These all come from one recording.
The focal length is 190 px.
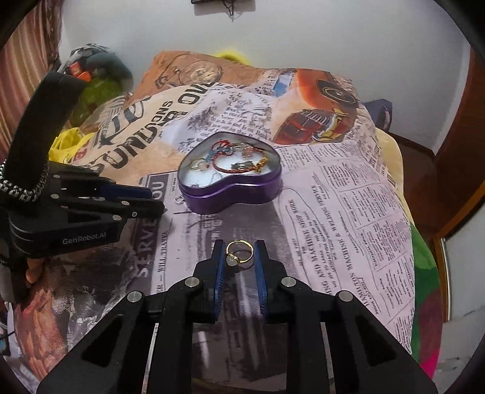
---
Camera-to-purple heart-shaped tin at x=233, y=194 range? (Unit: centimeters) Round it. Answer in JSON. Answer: {"result_cm": 17}
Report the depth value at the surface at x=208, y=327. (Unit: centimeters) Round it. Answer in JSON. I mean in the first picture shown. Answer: {"result_cm": 10}
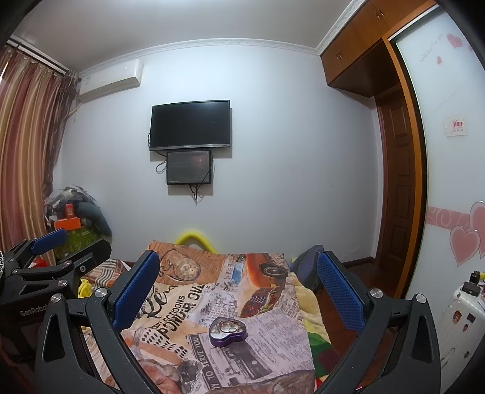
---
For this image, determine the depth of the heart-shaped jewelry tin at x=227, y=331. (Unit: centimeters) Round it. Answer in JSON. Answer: {"result_cm": 41}
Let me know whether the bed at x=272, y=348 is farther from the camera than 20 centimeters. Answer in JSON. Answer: {"result": true}
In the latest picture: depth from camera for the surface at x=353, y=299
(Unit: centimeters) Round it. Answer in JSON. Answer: {"result_cm": 8}
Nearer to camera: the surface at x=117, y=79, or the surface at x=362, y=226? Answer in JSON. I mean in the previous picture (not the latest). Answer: {"result": "surface at x=362, y=226"}
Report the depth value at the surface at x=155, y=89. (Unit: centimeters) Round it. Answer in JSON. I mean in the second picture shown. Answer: {"result_cm": 151}
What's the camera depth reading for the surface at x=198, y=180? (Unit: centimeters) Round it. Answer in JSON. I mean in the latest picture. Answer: {"result_cm": 155}
